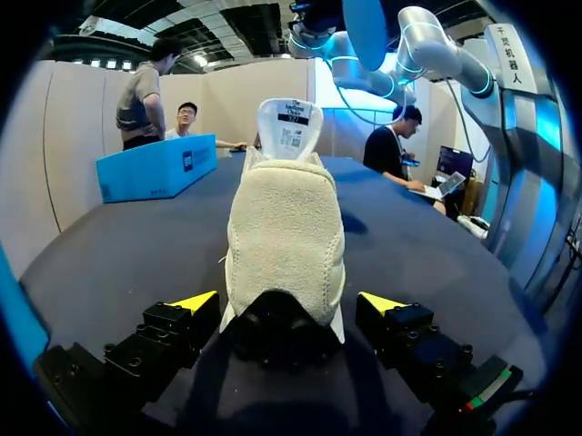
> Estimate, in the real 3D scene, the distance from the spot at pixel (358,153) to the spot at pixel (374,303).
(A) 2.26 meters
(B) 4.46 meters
A
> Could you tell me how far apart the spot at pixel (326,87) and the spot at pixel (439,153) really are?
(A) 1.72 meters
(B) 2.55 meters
A
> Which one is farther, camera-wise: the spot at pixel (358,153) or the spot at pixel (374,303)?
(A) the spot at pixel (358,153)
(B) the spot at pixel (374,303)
A
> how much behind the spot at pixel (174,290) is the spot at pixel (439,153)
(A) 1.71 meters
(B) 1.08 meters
A
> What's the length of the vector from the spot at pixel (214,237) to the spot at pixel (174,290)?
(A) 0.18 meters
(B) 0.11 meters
B
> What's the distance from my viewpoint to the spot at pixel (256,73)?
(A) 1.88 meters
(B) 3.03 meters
A
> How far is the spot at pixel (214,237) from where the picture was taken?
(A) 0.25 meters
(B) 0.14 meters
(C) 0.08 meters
A
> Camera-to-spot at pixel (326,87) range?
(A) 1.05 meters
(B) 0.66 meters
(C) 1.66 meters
C
